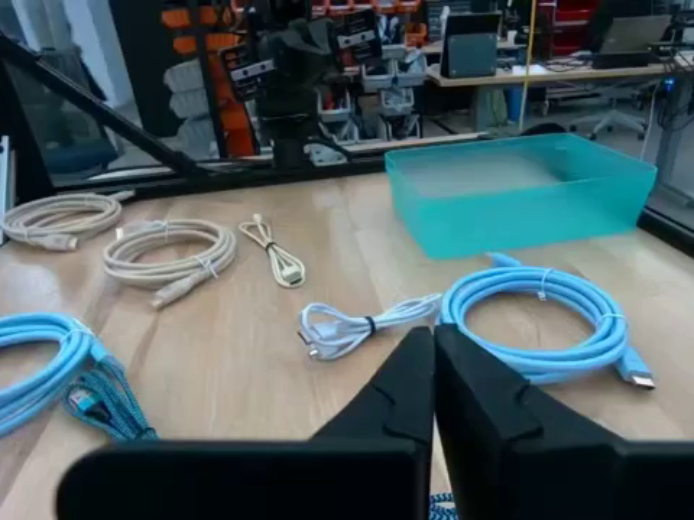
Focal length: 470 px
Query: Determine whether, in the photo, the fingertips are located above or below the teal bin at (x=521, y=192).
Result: Below.
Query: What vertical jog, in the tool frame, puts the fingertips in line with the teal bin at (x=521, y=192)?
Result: Down by 3.7cm.
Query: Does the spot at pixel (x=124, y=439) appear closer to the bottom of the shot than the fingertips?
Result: Yes.
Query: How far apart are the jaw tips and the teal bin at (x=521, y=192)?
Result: Approx. 36.4cm.
